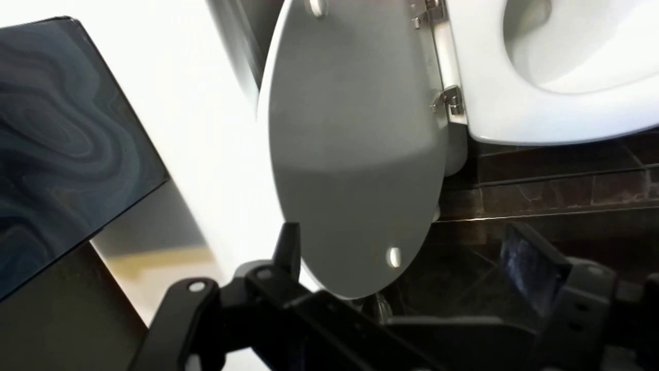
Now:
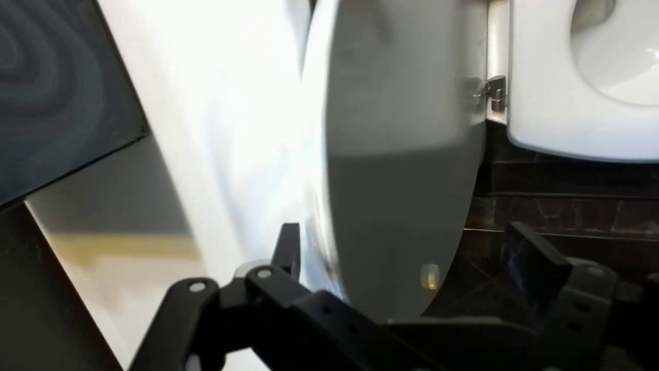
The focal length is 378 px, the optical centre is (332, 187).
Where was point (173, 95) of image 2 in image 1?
[182, 152]
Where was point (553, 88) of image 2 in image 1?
[499, 89]
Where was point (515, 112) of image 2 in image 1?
[471, 114]
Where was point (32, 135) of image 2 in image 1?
[103, 191]
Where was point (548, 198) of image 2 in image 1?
[528, 182]
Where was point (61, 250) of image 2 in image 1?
[115, 269]
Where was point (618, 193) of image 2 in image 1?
[592, 170]
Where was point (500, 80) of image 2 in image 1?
[453, 89]
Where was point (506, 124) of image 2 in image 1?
[467, 125]
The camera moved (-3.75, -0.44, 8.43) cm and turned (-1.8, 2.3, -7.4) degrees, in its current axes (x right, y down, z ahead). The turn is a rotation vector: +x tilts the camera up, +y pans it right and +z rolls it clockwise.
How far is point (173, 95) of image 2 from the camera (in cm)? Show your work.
Match in image 1: (182, 152)
Lens distortion: small
Corrected for the turn = (182, 152) rotated by (1.8, -2.3, 7.4) degrees = (170, 119)
Shift in y = 119 - 95 = 24 px
Pixels from centre = 119 - 187 = -68 px
Depth = (focal length × move down - pixels from centre × move ahead) / shift = (378 × (-0.44) - (-68) × 8.43) / 24 = (-166.32 - (-573.24)) / 24 = 406.92 / 24 = 17.0 cm
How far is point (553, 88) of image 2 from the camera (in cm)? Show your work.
Match in image 1: (499, 89)
Lens distortion: small
Corrected for the turn = (499, 89) rotated by (1.8, -2.3, 7.4) degrees = (494, 99)
Shift in x = 494 - 553 = -59 px
Pixels from centre = 494 - 332 = 162 px
Depth = (focal length × move right - pixels from centre × move ahead) / shift = (378 × (-3.75) - 162 × 8.43) / (-59) = (-1417.5 - 1365.66) / (-59) = -2783.16 / (-59) = 47.2 cm
